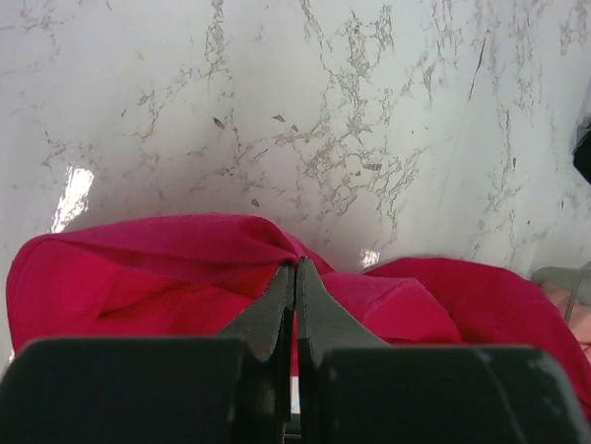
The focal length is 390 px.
Of the point at (107, 113) and the point at (380, 29), the more distant from the viewpoint is the point at (380, 29).
In camera coordinates, the point at (291, 179) has a depth of 41 cm.
Between the point at (565, 196) and the point at (173, 165), the nearer to the camera turns out to be the point at (173, 165).
Between the point at (94, 296) and the point at (407, 198), the distance is 35 cm.
Of the two, the point at (407, 198) and the point at (94, 296), the farther is the point at (407, 198).
The point at (380, 29) lies at a distance from the point at (107, 113) of about 31 cm.
Measured point to point, the point at (173, 165) and the point at (291, 179) are 12 cm apart.
